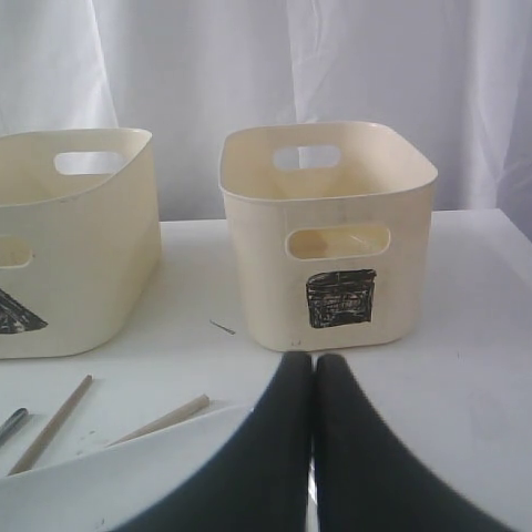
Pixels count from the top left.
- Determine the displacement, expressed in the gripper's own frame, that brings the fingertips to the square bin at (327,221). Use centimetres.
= right by 1.4; down by 4.7; forward by 26.1
